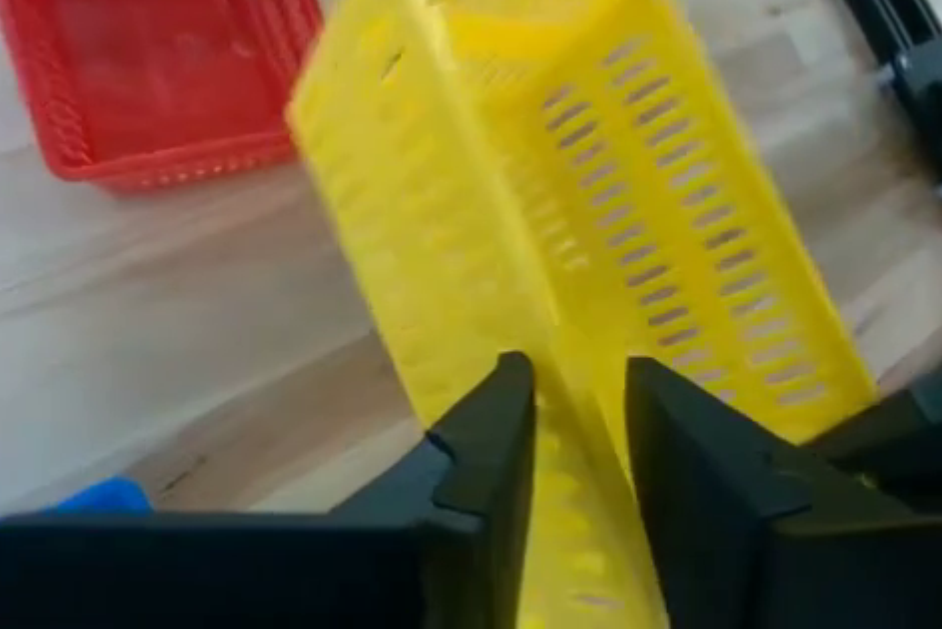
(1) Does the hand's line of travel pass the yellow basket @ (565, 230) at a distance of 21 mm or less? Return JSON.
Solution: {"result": true}
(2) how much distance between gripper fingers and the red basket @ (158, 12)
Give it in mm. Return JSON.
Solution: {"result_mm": 309}
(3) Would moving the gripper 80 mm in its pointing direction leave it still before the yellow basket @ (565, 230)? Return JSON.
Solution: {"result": true}
